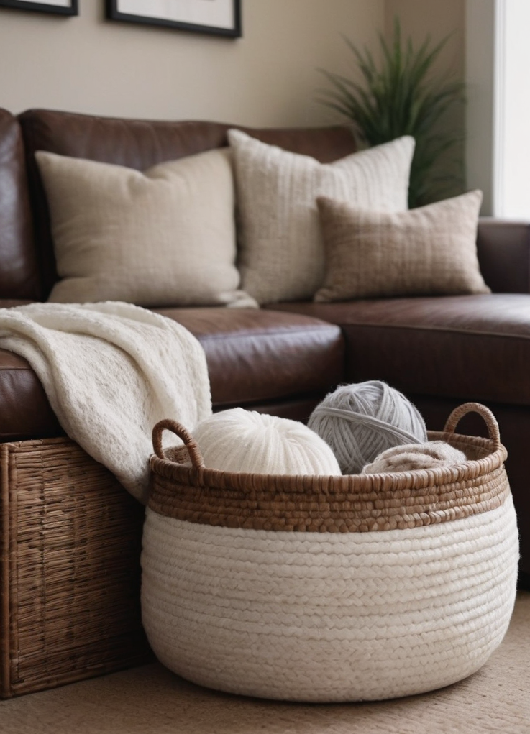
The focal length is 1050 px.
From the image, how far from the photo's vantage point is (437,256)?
103 inches

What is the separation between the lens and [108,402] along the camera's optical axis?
1658 mm

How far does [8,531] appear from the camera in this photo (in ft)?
4.89

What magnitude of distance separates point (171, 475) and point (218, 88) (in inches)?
79.8

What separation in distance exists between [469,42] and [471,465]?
222 centimetres

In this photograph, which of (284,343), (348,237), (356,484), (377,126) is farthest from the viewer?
(377,126)

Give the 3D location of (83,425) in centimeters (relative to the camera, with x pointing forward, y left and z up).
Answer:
(157, 27, -9)

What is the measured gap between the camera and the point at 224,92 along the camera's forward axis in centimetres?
329

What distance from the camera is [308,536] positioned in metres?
1.42

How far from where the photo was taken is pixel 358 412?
5.85 ft

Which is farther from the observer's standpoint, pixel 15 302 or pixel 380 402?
pixel 15 302

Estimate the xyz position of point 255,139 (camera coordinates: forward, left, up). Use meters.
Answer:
(2.89, 0.03, 0.63)

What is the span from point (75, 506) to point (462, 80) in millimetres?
2352

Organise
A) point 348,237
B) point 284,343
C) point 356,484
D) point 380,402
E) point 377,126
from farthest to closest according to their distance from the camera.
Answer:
point 377,126 > point 348,237 > point 284,343 > point 380,402 > point 356,484

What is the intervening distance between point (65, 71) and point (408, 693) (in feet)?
6.78

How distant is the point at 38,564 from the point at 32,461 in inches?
6.0

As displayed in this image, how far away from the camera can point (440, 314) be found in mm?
2239

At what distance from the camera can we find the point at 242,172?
9.06ft

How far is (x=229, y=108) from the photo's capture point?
10.8 ft

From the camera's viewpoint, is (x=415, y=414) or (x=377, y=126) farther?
(x=377, y=126)

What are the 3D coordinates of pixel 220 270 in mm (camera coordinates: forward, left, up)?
(2570, 110, 237)

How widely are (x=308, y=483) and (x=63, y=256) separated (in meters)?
1.24

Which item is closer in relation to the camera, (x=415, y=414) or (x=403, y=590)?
(x=403, y=590)
